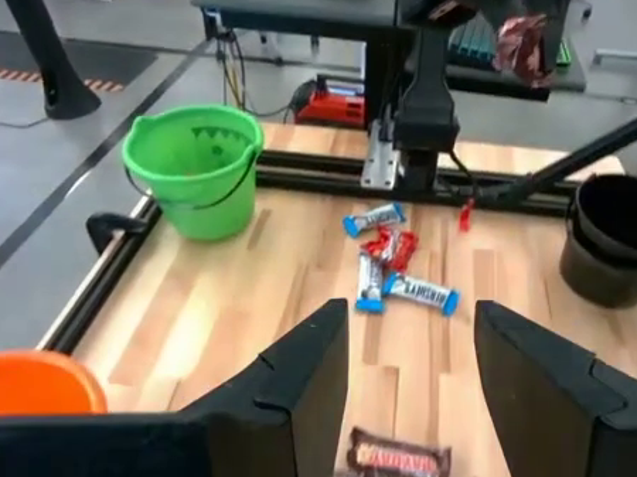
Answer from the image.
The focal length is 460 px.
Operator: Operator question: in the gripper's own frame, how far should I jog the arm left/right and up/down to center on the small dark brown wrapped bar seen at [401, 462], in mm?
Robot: 16mm right / 278mm down
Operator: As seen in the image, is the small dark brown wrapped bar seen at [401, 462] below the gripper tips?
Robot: Yes
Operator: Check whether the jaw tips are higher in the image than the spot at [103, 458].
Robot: Yes
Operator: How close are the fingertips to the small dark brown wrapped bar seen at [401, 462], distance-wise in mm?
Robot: About 359mm
